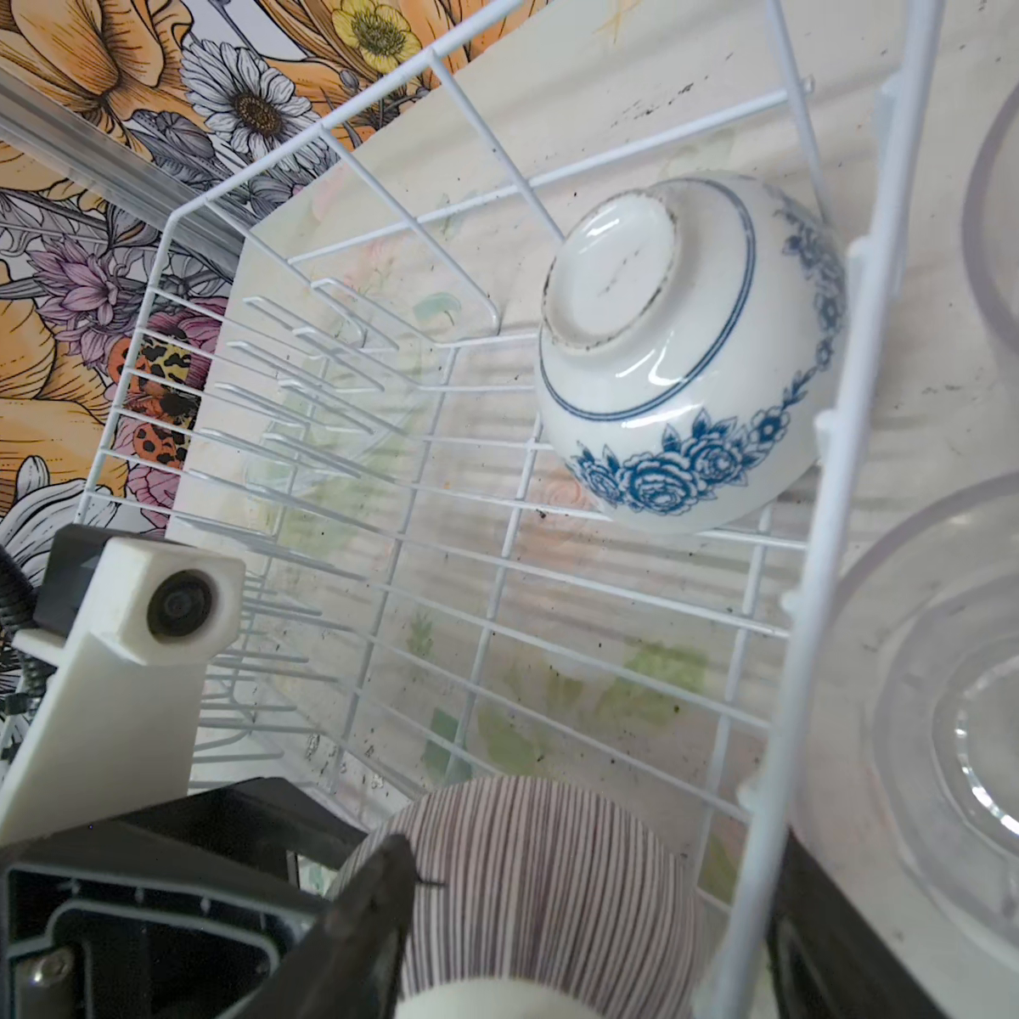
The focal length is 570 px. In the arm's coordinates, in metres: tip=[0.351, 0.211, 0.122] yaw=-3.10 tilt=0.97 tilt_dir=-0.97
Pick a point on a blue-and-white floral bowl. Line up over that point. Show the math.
Blue-and-white floral bowl: at (695, 281)
Spot straight below the gripper: (797, 802)
Gap right in the picture ≈ 0.014 m, after correcting for the viewing angle (in raw pixels, the point is left of the landing spot)
Gap up in the picture ≈ 0.123 m
Picture right, in the arm's axes = (cos(yaw), sin(yaw)) = (cos(-3.10), sin(-3.10)) = (-0.999, -0.042)
Picture up, in the arm's axes = (-sin(yaw), cos(yaw)) = (0.042, -0.999)
Move = gap right × picture right + gap up × picture up = 0.014 × (-0.999, -0.042) + 0.123 × (0.042, -0.999) = (-0.009, -0.123) m
Goal = tip + move = (0.351, 0.211) + (-0.009, -0.123) = (0.342, 0.088) m
Distance to move = √((-0.009)² + (-0.123)²) = 0.123 m
Lined up already (within 0.02 m)? 0.123 ≥ 0.02, so no
